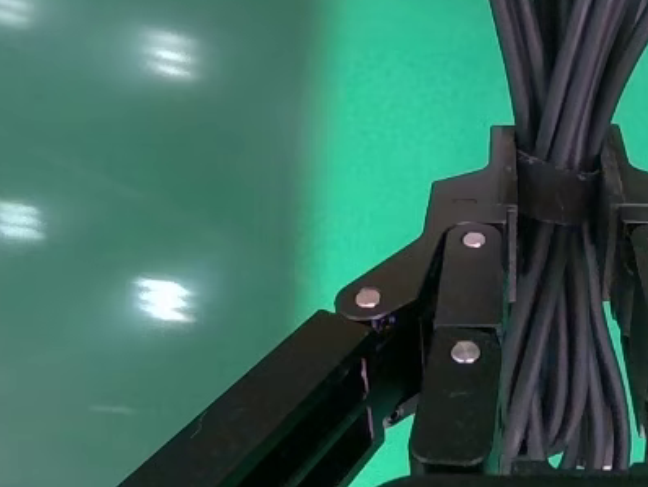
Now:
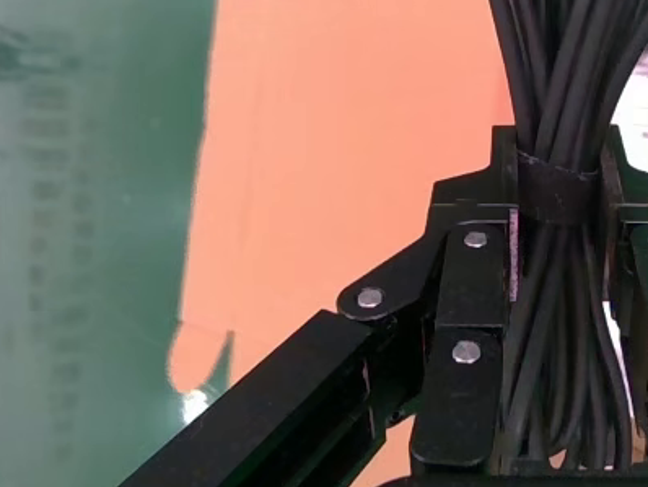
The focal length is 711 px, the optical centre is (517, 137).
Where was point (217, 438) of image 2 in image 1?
on the gripper
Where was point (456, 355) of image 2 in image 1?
on the gripper
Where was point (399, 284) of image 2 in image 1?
on the gripper
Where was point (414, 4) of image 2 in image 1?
out of view
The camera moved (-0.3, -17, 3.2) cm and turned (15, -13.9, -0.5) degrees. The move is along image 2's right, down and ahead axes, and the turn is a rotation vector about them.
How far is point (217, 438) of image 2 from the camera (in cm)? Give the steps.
Match in image 1: it moves with the camera, so can't triangulate
Estimated depth ≈ 8.1 cm
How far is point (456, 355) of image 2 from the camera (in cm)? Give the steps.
Match in image 1: it moves with the camera, so can't triangulate
Estimated depth ≈ 9.3 cm
